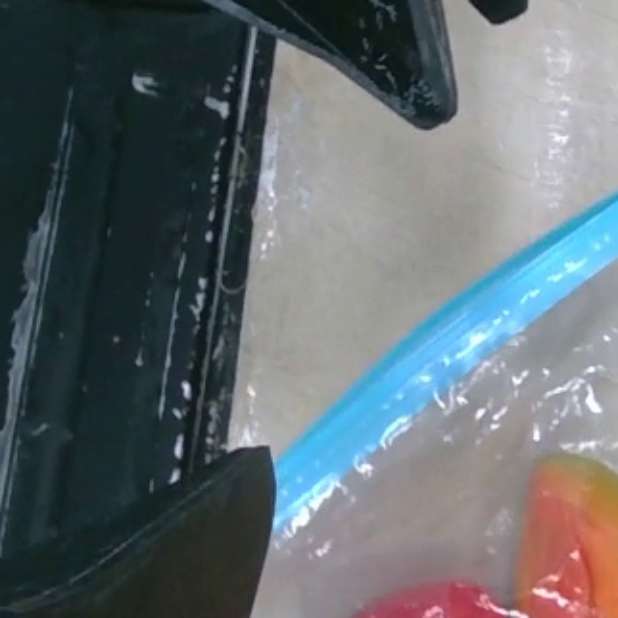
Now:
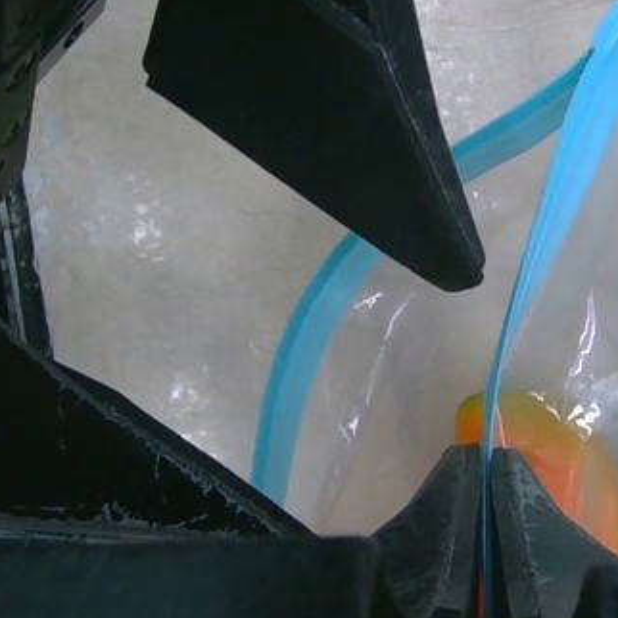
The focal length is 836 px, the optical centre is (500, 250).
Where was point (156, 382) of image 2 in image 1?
[321, 333]
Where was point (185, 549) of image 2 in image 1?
on the gripper
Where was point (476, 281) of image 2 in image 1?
moved
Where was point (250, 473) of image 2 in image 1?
hidden
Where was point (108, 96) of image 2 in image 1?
[348, 95]
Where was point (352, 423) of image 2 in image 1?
[471, 413]
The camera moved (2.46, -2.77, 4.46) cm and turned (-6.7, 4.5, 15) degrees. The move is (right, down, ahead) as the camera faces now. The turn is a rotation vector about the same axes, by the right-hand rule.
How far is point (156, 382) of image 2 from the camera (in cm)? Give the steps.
Same point in image 1: (321, 333)
Lens distortion: small
Corrected for the turn = (321, 333) rotated by (6.7, -4.5, -15) degrees = (269, 289)
Parallax in x = 269 - 156 = 113 px
Pixels from centre = 269 - 500 = -231 px
Depth = (focal length * move right - pixels from centre * move ahead) / parallax = (836 * 2.46 - (-231) * 4.46) / 113 = (2056.56 - (-1030.26)) / 113 = 3086.82 / 113 = 27.3 cm
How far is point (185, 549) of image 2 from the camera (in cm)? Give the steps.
Same point in image 1: it moves with the camera, so can't triangulate
Estimated depth ~ 3.5 cm
